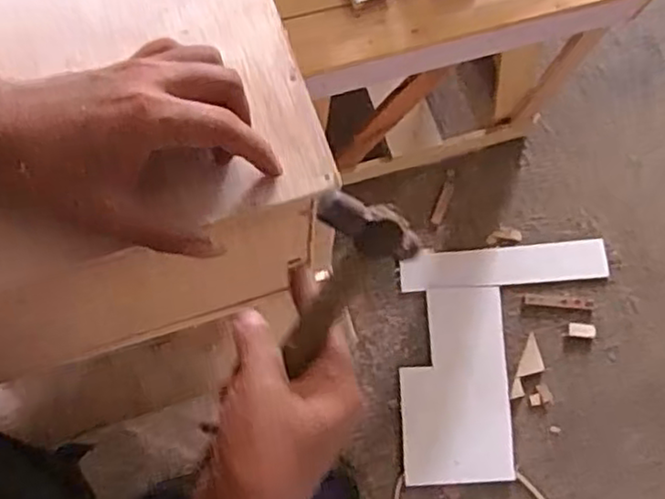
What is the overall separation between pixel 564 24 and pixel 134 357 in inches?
31.46

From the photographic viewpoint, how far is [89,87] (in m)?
0.360

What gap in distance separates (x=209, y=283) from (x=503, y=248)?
105.5 centimetres

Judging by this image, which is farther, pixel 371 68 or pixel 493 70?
pixel 493 70

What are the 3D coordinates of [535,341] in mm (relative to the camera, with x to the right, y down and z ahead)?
(430, 194, 1445)

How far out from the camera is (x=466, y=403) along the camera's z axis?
1406 millimetres

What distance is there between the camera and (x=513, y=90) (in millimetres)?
1500

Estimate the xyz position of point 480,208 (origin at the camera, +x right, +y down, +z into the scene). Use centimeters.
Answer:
(33.7, -9.2, 155.0)

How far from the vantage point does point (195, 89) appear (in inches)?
14.68

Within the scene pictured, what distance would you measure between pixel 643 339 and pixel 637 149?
45.5 cm

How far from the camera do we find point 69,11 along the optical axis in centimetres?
43.6

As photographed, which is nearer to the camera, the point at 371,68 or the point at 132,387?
the point at 132,387

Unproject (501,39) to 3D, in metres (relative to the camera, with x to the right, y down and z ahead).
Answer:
(0.264, -0.327, 1.065)

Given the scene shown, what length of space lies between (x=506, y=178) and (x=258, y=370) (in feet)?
4.301

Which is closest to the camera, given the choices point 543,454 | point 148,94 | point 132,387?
point 148,94

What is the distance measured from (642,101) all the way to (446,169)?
1.771 ft

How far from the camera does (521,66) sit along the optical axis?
148.3 centimetres

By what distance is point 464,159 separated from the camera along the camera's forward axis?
1.580m

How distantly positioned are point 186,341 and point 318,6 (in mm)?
550

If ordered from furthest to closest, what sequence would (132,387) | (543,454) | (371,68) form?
1. (543,454)
2. (371,68)
3. (132,387)

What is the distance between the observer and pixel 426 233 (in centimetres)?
151.8

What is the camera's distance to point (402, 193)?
5.060ft

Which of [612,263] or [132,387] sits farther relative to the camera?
[612,263]
